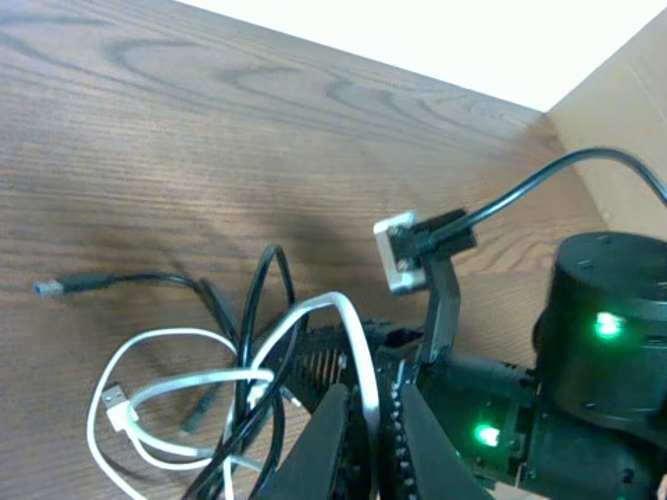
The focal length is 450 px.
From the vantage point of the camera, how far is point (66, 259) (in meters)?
0.326

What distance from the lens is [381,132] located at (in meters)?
0.581

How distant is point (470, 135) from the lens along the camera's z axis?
2.285ft

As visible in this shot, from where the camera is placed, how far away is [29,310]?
30.2cm

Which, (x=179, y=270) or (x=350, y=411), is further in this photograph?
(x=179, y=270)

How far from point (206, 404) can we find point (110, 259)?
0.414ft

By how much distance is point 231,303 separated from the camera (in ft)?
1.215

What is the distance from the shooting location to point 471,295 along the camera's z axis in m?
0.519

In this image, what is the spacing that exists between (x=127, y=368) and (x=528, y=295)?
475mm

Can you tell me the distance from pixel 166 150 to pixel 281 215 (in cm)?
11.5

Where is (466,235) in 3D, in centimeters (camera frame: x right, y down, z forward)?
(6.8, -0.7, 22.5)

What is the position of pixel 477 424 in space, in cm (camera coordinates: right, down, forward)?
(6.5, 7.8, 19.7)

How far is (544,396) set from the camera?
18.8 centimetres

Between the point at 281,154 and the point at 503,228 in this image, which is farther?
the point at 503,228

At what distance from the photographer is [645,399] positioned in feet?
0.498

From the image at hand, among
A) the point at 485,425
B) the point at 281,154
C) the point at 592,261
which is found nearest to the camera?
the point at 592,261

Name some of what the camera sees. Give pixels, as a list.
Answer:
- white cable (364, 381)

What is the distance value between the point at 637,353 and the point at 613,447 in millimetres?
52
